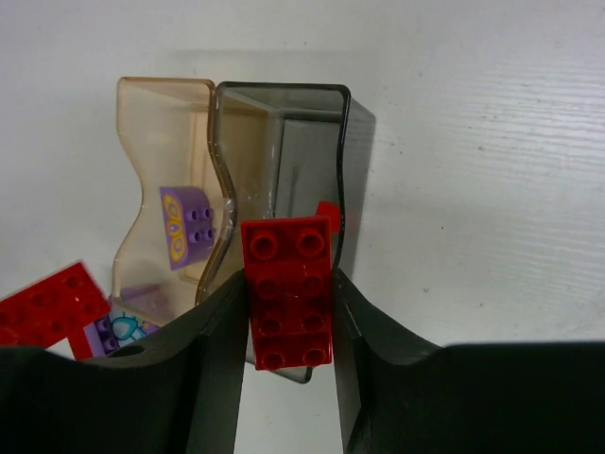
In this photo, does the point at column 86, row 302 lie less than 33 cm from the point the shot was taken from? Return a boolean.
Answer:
true
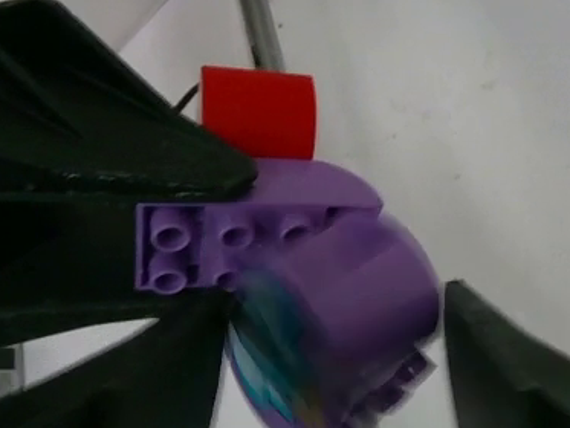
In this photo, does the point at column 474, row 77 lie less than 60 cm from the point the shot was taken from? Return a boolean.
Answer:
true
